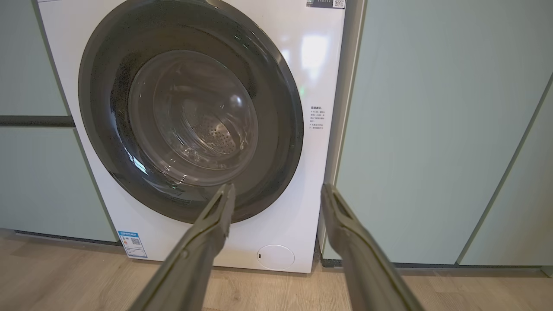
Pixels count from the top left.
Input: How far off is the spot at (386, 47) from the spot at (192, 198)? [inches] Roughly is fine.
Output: Roughly 22 in
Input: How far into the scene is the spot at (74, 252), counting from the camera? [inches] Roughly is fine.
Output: Roughly 29 in
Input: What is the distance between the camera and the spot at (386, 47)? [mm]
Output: Roughly 413 mm
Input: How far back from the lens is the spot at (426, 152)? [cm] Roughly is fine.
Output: Roughly 49 cm
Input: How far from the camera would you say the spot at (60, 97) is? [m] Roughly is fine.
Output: Roughly 0.48 m
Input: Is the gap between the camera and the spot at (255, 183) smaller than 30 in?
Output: Yes
